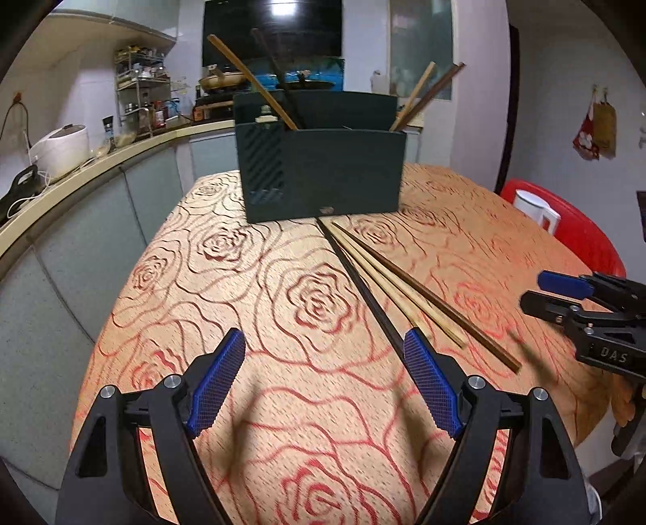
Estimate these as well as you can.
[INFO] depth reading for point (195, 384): 7 cm
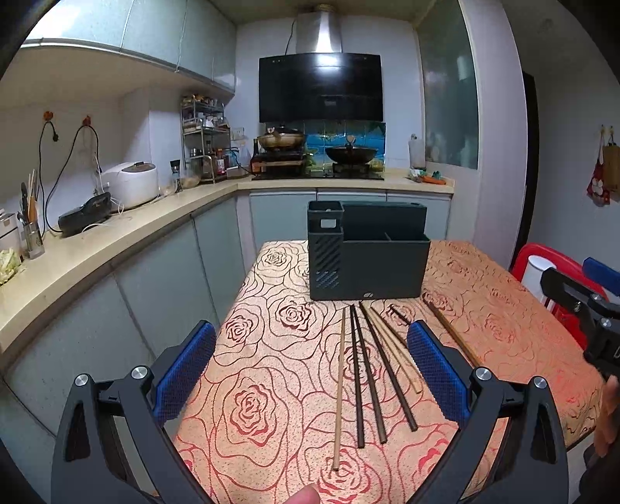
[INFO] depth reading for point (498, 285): 42 cm
